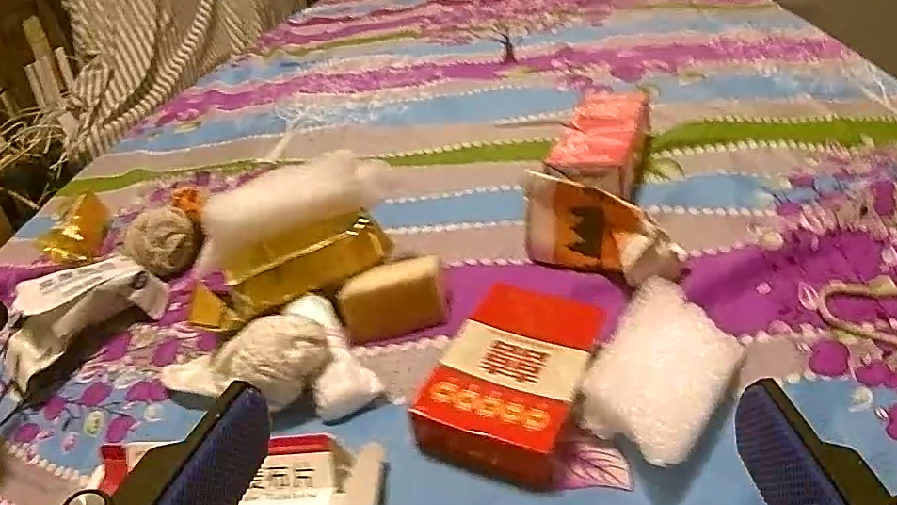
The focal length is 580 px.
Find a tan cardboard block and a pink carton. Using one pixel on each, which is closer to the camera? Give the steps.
Tan cardboard block: at (395, 299), depth ≈ 28.3 cm
Pink carton: at (598, 167), depth ≈ 35.5 cm
Comparison: 28.3 < 35.5
Closer to the camera: tan cardboard block
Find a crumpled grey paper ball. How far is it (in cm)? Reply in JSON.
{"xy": [278, 355], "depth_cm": 23.8}
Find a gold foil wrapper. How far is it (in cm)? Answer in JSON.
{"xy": [301, 252], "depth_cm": 29.1}
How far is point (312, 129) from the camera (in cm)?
57.4
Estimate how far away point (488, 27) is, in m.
0.819
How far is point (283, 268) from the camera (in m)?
0.287
